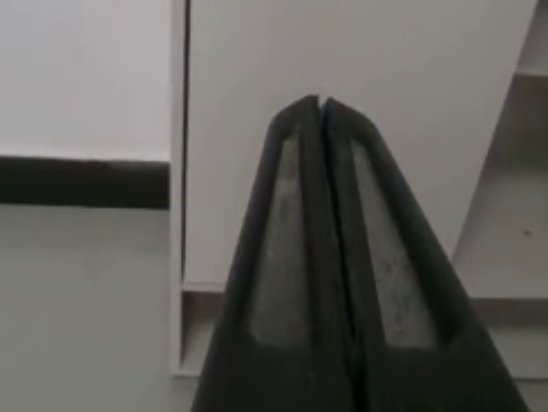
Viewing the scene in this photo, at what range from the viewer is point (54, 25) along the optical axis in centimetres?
69.9

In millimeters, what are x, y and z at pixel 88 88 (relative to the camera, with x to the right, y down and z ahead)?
(-196, -124, 744)

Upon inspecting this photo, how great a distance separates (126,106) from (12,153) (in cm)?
13.9

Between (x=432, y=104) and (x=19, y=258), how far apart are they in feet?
1.562

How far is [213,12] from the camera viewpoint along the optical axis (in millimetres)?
451

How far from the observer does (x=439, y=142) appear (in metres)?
0.537

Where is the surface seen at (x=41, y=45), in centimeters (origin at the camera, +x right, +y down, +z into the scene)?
(-23.5, -16.2, 71.1)

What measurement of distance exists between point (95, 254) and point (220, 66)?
37.0cm

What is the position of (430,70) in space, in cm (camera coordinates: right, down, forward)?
(10.7, -9.4, 49.5)

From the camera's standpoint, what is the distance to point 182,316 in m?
0.642

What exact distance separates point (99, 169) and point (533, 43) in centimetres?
46.4

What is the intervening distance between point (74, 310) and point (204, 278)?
199mm

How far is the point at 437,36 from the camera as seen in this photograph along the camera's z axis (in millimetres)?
478

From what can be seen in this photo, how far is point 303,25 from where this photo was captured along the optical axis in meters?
0.464

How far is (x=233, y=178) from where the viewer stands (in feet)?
1.767

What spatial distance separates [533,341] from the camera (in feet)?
2.559

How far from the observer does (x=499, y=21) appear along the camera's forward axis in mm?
475
